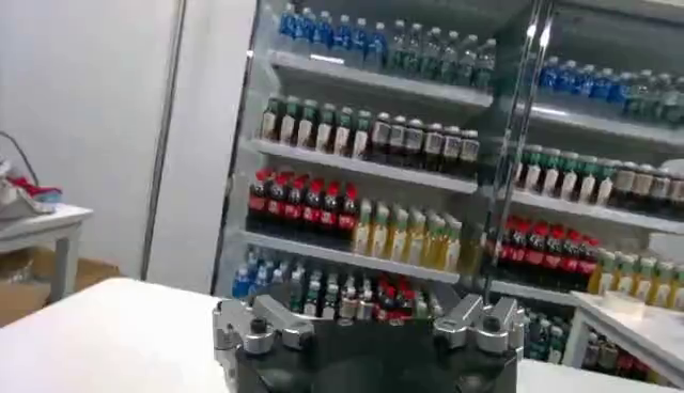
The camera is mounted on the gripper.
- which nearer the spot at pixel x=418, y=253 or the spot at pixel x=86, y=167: the spot at pixel x=418, y=253
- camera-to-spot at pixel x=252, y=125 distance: 1.37 m
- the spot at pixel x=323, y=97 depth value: 1.69 m
